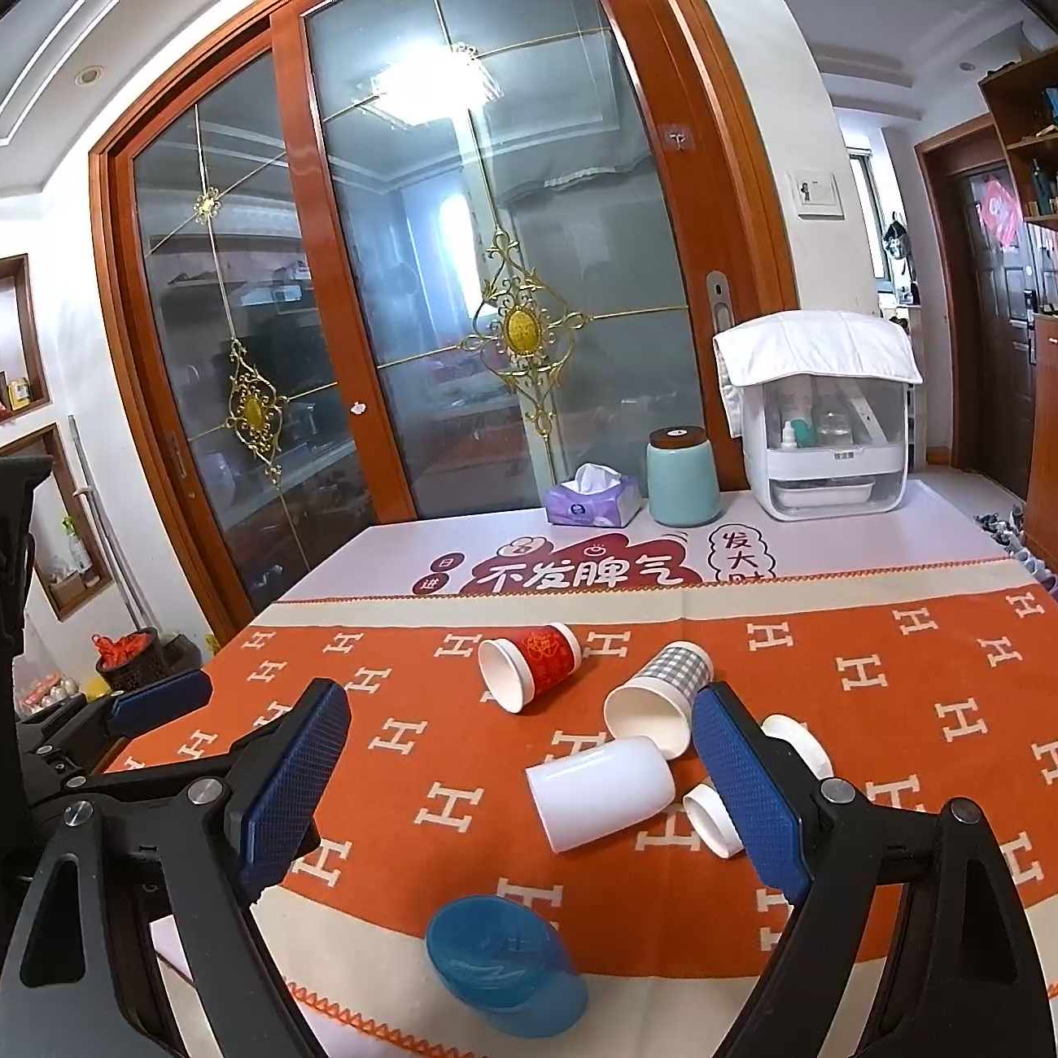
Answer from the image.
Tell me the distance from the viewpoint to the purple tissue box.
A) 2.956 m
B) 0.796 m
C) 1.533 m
B
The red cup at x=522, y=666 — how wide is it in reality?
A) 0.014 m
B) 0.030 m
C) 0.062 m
C
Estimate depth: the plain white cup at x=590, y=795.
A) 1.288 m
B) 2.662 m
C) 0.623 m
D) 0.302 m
D
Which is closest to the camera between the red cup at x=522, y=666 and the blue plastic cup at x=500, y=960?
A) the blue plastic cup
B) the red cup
A
